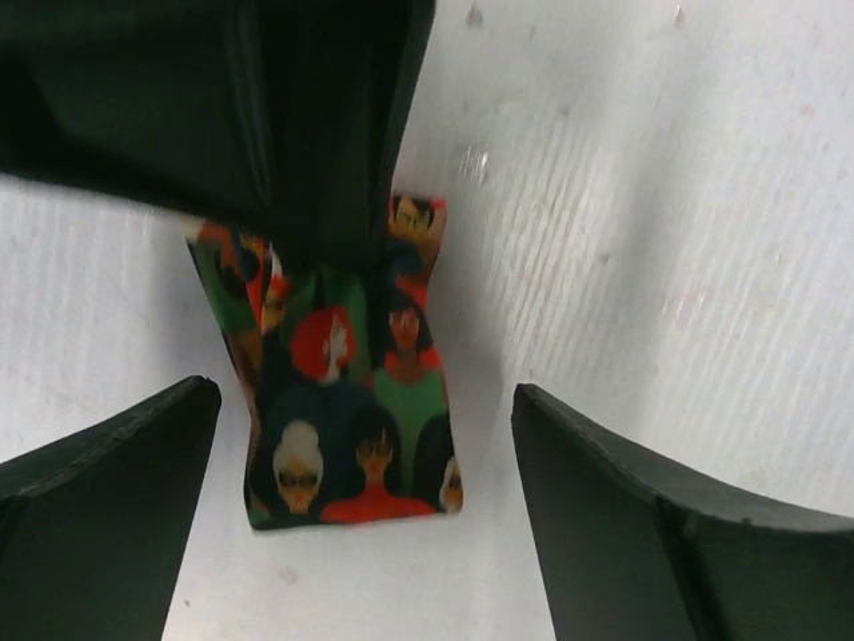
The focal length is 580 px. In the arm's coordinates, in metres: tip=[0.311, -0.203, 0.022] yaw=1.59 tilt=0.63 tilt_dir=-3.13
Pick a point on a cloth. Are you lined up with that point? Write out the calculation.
Cloth: pixel (327, 333)
Spot straight below the gripper: (361, 393)
Offset right in the image: about -0.007 m
Offset up in the image: about 0.020 m
Image right, in the arm's axes = (cos(yaw), sin(yaw)) = (cos(1.59), sin(1.59)) = (-0.019, 1.000)
Image up, in the arm's axes = (-sin(yaw), cos(yaw)) = (-1.000, -0.019)
Move = offset right * image right + offset up * image up = -0.007 * (-0.019, 1.000) + 0.020 * (-1.000, -0.019) = (-0.020, -0.007) m
Target = tip + move = (0.311, -0.203) + (-0.020, -0.007) = (0.291, -0.210) m
Distance to move = sqrt((-0.020)^2 + (-0.007)^2) = 0.021 m
Lined up (within 0.02 m)? 0.021 >= 0.02, so no
